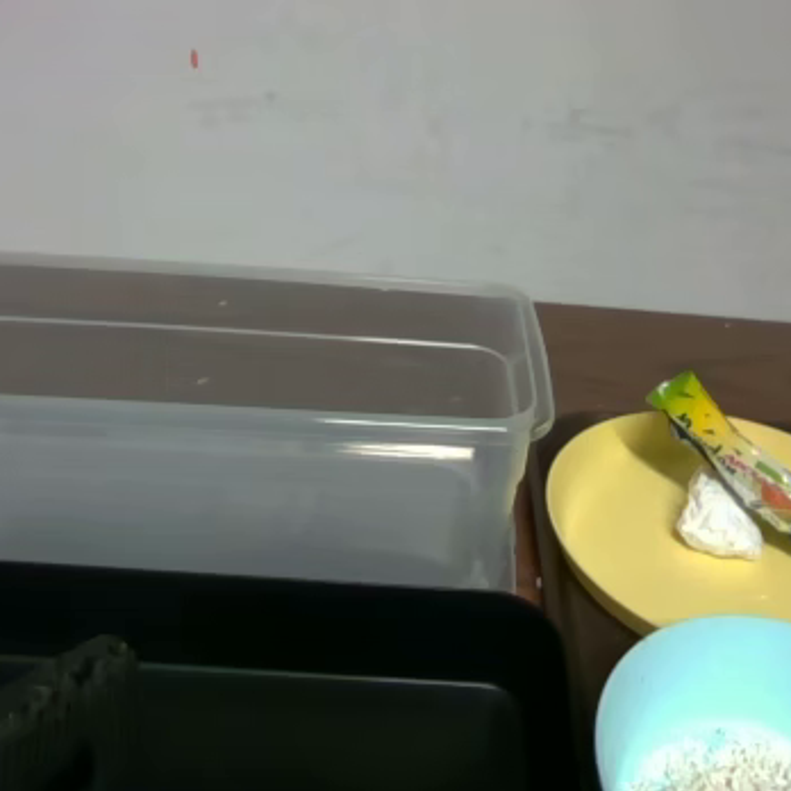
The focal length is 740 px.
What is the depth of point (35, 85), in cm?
52.8
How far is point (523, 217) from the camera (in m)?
0.576
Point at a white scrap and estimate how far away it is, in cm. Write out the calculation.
Pixel: (721, 521)
Opposite edges: (687, 494), (741, 558)
Size in pixels = √((741 - 687)² + (558 - 494)²) = 84 px
True size ≈ 3.9 cm
Depth = focal length · true size / size in pixels = 740 · 3.9 / 84 = 34.4 cm
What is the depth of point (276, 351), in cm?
39.8
